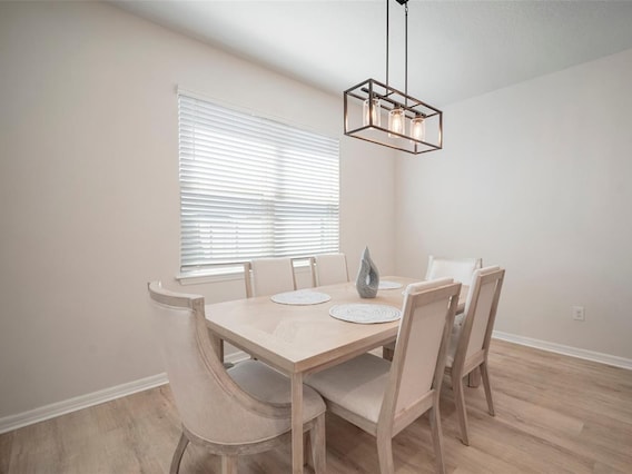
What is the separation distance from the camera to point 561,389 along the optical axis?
224 cm

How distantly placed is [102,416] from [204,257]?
1.19 metres

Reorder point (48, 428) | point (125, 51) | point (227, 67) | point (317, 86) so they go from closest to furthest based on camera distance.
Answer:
point (48, 428) < point (125, 51) < point (227, 67) < point (317, 86)

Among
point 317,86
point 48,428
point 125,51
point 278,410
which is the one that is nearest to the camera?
point 278,410

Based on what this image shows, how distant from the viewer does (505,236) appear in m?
3.30

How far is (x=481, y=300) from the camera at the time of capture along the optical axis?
1.76 m

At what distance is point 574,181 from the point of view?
2861 mm

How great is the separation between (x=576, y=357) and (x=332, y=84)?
339cm

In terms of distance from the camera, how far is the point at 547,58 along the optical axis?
271 cm

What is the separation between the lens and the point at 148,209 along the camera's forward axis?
2389 millimetres

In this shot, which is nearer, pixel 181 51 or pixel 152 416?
pixel 152 416

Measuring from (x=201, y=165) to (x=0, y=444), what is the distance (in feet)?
6.60

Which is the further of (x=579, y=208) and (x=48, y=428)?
(x=579, y=208)

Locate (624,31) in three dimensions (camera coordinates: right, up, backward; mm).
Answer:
(2266, 1505, -2332)

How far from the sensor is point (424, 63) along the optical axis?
9.38 ft

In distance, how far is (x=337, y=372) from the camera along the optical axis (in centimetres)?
158

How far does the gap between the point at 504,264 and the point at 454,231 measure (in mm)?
625

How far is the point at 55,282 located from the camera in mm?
2060

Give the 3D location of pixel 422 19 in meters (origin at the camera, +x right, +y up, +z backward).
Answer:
(0.74, 1.50, -2.25)

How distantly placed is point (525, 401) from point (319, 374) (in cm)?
151

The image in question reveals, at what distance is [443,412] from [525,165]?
2.47m

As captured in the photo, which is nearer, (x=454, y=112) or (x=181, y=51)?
(x=181, y=51)

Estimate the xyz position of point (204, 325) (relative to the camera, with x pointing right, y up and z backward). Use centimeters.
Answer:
(-35, -27, -104)
